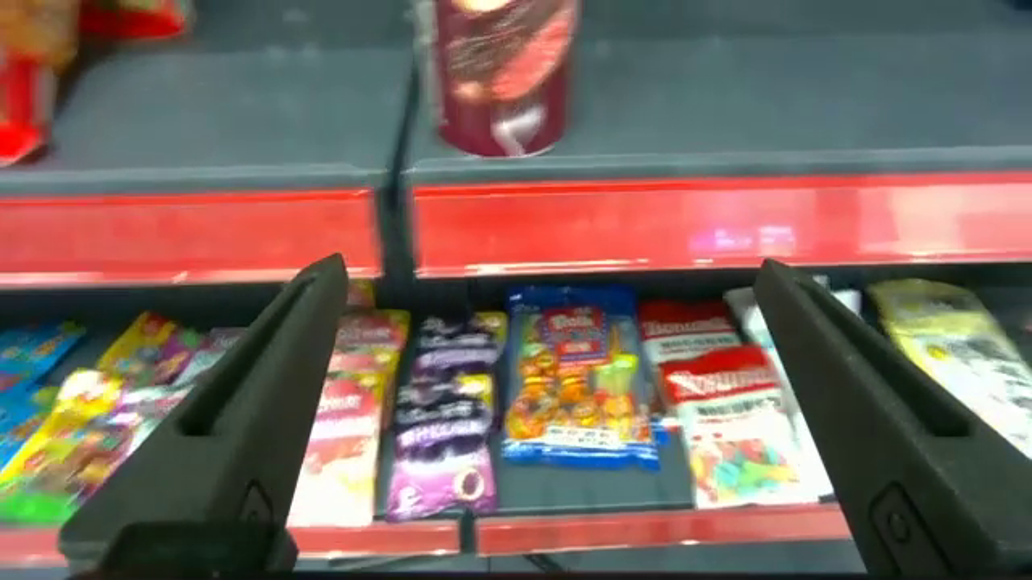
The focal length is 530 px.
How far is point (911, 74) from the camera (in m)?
0.278
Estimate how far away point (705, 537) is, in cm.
53.3
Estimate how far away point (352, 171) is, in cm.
22.6
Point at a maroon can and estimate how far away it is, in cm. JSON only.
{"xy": [495, 41], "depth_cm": 19.5}
